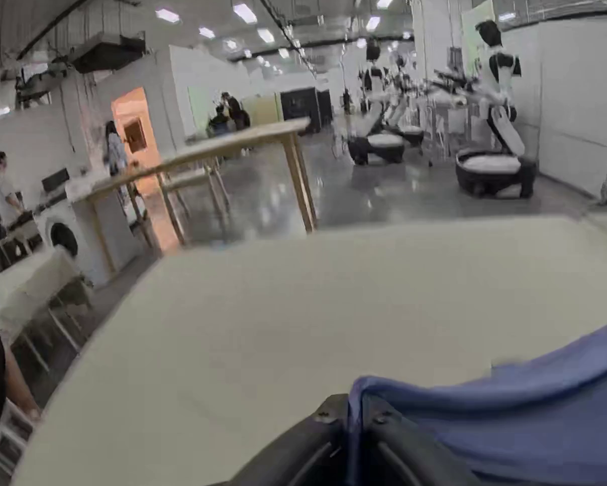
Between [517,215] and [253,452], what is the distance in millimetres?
2259

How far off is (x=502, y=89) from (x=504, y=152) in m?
0.61

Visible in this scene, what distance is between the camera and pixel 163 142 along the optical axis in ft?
20.09

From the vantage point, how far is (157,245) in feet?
8.50

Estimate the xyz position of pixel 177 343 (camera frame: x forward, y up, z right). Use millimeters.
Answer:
(580, -214, -290)

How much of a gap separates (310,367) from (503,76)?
2384mm

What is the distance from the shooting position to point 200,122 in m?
6.44

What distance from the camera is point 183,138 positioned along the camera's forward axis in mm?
6037

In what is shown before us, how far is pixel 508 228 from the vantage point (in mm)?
726

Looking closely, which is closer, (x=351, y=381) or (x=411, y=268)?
(x=351, y=381)

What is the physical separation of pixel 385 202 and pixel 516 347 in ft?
6.98

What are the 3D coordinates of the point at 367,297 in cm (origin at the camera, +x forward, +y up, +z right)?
(58.5, -11.6, 13.3)

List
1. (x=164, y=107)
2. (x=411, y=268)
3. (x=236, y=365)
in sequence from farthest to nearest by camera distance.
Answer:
(x=164, y=107) → (x=411, y=268) → (x=236, y=365)

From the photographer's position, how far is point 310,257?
31.24 inches

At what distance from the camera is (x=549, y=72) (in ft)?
6.01

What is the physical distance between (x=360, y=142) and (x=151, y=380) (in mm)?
3398

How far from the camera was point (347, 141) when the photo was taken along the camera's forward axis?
11.426 ft

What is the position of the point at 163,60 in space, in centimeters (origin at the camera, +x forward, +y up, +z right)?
(522.2, 410.0, -328.8)

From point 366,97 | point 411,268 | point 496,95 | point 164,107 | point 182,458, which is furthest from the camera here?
point 164,107

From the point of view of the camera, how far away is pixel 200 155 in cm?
155.0

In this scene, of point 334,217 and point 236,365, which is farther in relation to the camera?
point 334,217

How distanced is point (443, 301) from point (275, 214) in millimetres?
2209

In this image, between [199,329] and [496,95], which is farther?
[496,95]
